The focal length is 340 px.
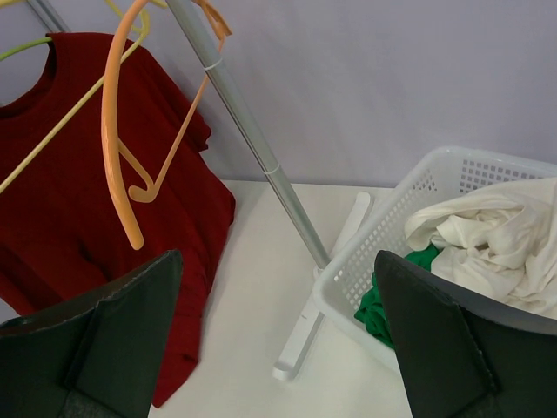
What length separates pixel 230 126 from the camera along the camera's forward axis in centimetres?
75.2

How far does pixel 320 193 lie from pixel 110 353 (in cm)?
67.5

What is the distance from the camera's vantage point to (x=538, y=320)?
7.3 centimetres

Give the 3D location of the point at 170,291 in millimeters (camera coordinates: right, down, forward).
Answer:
(-44, 31, 132)

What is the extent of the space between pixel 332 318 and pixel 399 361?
31.8 centimetres

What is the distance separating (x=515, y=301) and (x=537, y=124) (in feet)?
0.890

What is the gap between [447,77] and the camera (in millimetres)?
476

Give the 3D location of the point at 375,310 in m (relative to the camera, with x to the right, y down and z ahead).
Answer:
(0.111, 0.116, 0.405)

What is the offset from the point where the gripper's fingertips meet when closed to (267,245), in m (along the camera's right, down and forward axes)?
(-0.028, 0.047, 0.550)

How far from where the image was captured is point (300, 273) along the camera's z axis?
0.620 metres

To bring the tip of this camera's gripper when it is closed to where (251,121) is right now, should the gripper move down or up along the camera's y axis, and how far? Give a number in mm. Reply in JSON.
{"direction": "up", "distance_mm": 122}

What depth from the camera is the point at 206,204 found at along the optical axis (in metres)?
0.712

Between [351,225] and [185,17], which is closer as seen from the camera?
[185,17]

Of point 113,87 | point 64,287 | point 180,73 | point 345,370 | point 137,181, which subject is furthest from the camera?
point 180,73

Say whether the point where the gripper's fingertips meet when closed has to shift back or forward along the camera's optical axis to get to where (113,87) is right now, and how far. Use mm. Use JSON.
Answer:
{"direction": "forward", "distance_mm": 93}

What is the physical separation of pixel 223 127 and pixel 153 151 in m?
0.192

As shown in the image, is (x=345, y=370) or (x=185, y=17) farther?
(x=345, y=370)

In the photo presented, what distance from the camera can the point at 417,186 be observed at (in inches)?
21.55

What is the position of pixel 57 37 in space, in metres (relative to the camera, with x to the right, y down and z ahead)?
(-0.342, -0.266, 0.513)

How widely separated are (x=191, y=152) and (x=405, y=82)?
0.410 metres

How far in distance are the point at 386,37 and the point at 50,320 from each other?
515mm

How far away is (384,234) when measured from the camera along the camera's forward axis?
20.56 inches

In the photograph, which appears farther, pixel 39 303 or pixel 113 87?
pixel 39 303

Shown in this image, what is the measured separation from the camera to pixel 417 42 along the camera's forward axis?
0.457 meters

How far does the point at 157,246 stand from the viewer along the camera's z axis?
2.015ft

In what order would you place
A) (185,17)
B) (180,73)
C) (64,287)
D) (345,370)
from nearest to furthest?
(185,17) < (345,370) < (64,287) < (180,73)

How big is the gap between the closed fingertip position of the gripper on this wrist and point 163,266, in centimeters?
4.8
